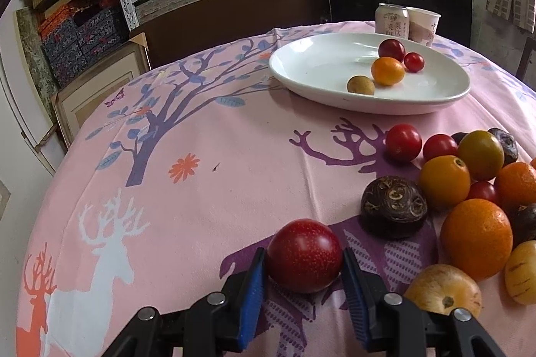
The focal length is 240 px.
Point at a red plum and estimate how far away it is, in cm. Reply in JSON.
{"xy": [304, 246], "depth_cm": 10.3}
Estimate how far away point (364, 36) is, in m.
0.326
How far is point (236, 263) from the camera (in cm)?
13.7
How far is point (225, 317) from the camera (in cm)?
7.2
